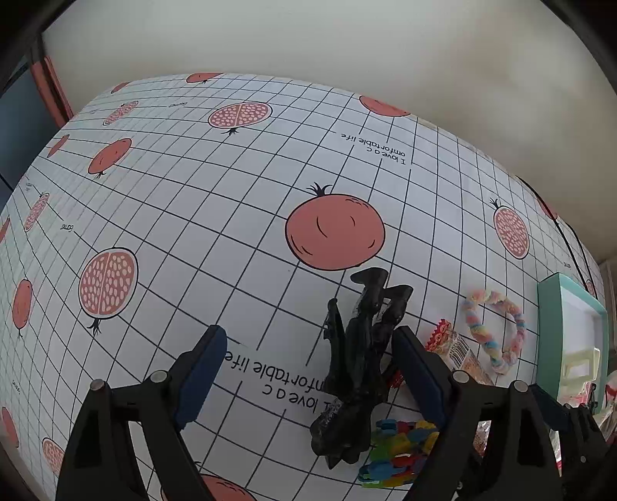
(1) I want to know how far the point at (154,323) is from the camera. Answer in centimeters.
Solution: 12.9 cm
(2) Give me the depth of the pomegranate-print tablecloth seen at (193,215). Answer in centimeters.
Solution: 16.2 cm
(3) Say how far the pomegranate-print tablecloth seen at (193,215) is from the point at (207,286). Answer in centimeters.
Solution: 5.9 cm
(4) the depth at the point at (245,144), in centimeters?
Solution: 19.6 cm
(5) What's the range from the camera to the point at (418,218), in centimeters?
Solution: 17.4 cm
